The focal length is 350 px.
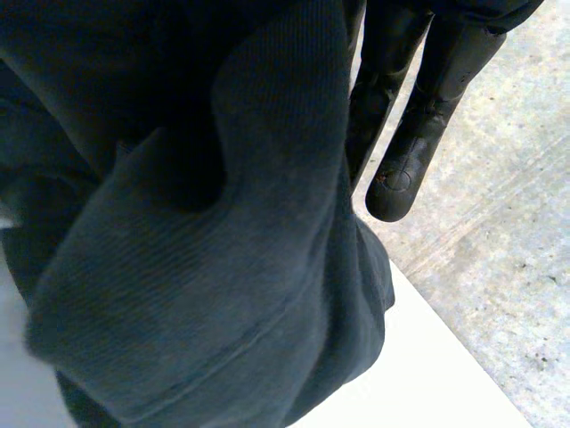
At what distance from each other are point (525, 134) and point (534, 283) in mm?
239

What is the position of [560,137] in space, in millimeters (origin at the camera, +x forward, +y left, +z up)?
(543, -436, 115)

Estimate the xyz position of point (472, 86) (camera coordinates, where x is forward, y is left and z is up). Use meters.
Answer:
(0.624, -0.342, 0.222)

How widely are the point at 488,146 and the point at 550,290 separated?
245 mm

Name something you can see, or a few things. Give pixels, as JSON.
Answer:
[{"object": "cloth", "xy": [196, 267]}]

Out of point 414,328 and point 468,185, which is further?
point 468,185

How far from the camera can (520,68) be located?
0.589 metres

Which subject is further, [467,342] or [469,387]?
[467,342]

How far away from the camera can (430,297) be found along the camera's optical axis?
601 mm

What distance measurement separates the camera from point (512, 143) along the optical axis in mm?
576

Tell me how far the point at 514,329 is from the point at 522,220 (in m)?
0.169

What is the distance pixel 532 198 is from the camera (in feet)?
1.800

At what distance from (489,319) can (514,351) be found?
53mm

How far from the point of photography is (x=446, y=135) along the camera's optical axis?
2.075ft

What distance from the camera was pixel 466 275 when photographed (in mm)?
578

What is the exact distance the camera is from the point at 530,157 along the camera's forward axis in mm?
560

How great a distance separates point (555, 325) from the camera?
19.94 inches
